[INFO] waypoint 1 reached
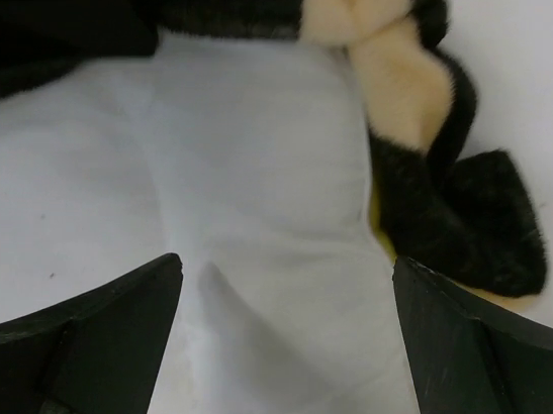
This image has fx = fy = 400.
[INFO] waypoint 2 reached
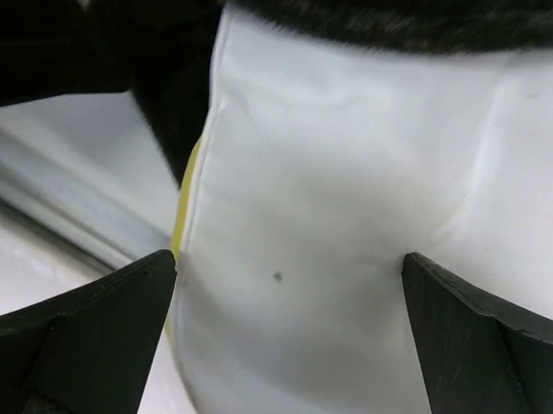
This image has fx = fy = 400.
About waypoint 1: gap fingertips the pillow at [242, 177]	2 in
